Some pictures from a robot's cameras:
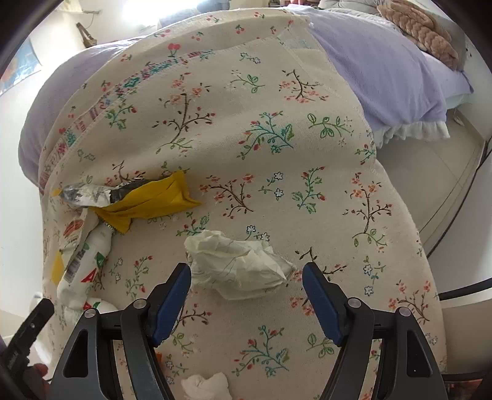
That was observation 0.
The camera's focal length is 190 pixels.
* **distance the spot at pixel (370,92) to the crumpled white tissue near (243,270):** 32.0 centimeters
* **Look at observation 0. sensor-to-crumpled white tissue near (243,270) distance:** 11.5 centimeters
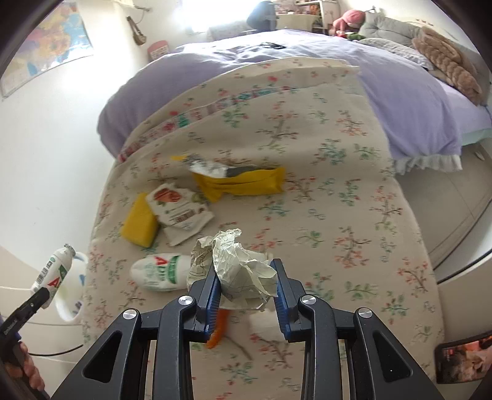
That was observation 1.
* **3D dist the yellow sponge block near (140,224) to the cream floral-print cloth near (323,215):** 27.0 centimeters
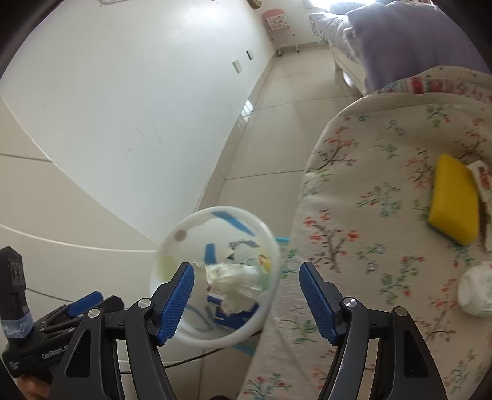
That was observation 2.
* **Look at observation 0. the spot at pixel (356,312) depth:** 6.3 centimeters
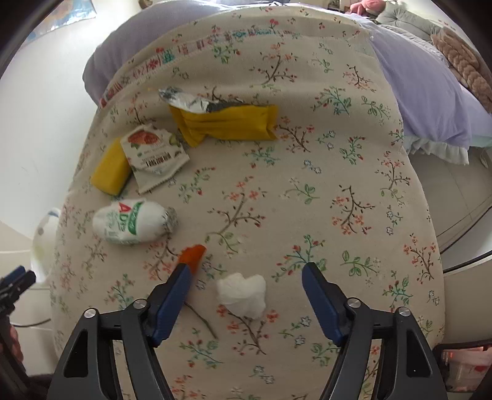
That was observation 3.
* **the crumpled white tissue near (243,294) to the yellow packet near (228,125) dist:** 17.2 centimeters
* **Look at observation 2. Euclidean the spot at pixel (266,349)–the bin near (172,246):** 20.5 centimeters
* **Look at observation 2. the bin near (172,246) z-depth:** 27.5 centimeters
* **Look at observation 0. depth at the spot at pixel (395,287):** 12.3 centimeters
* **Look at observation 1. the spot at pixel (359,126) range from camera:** 23.4 centimeters
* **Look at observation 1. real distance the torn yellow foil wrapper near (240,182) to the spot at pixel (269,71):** 17.3 centimeters
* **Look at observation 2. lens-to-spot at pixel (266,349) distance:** 13.3 centimeters
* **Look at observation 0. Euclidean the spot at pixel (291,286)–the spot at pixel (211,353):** 9.1 centimeters
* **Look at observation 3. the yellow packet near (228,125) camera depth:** 19.3 centimeters
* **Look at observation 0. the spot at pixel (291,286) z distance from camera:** 14.5 centimeters
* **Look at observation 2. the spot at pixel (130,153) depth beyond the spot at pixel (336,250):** 25.2 centimeters
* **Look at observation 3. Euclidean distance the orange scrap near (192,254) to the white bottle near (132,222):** 7.7 centimeters
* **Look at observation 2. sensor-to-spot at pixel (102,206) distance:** 26.0 centimeters
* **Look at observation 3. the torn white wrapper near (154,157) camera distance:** 21.6 centimeters
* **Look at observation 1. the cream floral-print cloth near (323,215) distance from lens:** 24.5 centimeters
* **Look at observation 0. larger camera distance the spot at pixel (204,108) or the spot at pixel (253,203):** the spot at pixel (253,203)
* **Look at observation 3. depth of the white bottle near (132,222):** 17.0 centimeters
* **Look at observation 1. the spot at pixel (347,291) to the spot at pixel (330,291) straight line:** 2.2 centimeters
